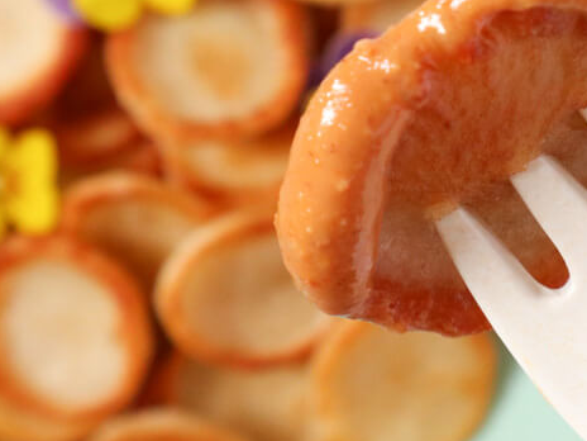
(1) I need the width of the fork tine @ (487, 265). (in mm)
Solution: 5 millimetres
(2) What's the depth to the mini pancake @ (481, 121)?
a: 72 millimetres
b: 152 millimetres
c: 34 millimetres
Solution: b
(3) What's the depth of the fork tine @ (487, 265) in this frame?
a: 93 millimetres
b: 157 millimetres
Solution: b
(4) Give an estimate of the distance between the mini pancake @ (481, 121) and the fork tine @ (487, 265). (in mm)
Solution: 14 millimetres
